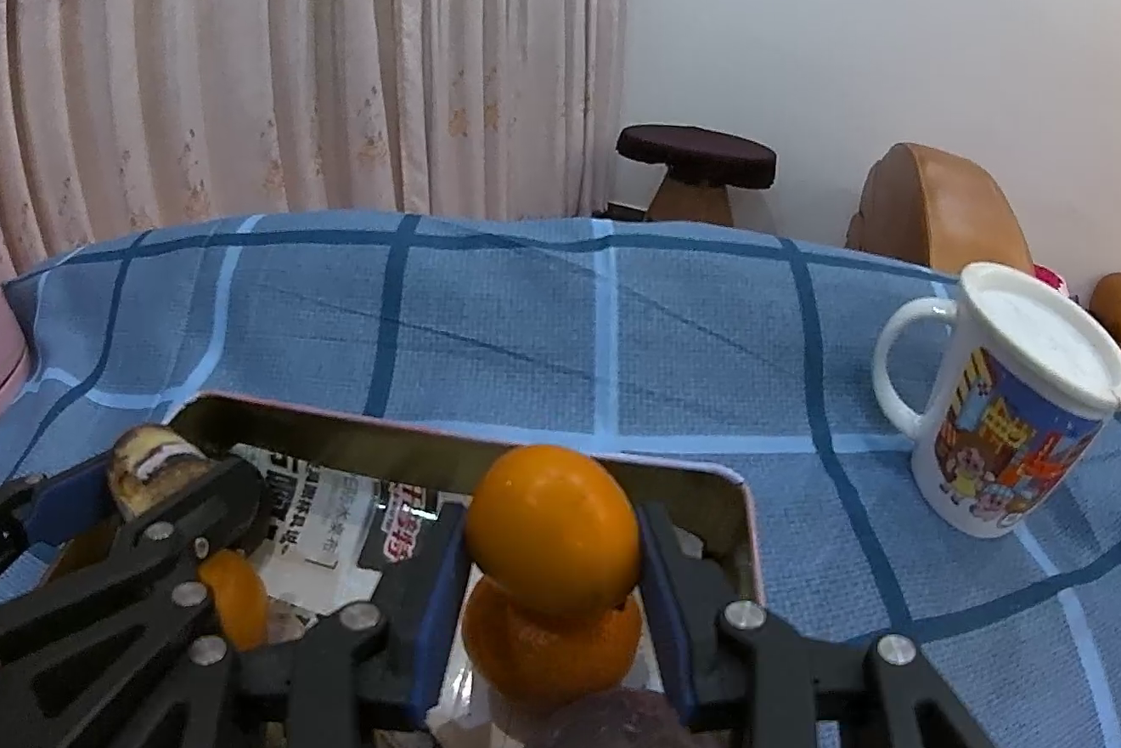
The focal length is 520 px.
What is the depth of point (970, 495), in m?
0.164
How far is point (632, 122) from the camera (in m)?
2.254
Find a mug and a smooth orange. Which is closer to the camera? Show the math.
Mug: pixel (994, 409), depth ~ 14.3 cm
Smooth orange: pixel (551, 524), depth ~ 9.9 cm
Depths: 9.9 < 14.3
Answer: smooth orange
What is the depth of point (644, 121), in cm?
222.2
